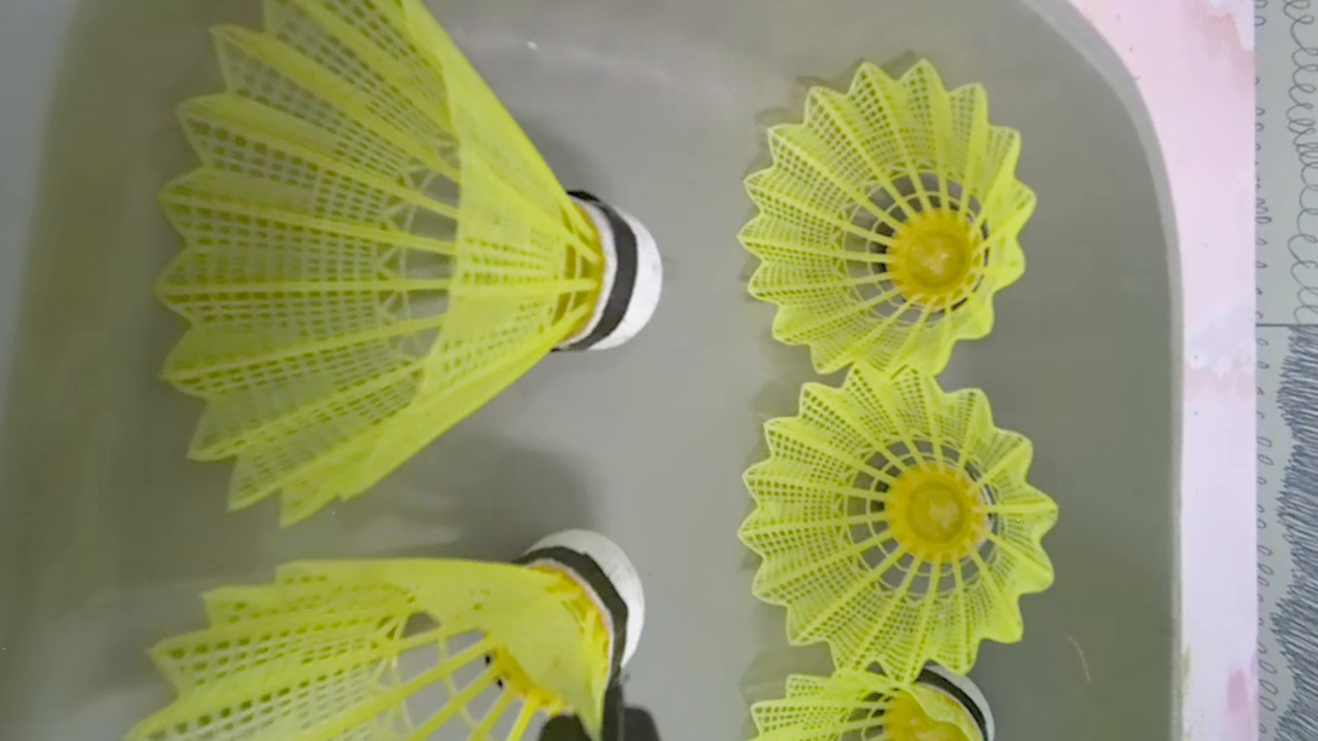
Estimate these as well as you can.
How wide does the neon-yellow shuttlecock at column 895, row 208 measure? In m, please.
0.058 meters.
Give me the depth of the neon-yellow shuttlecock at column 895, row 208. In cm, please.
19.9 centimeters.
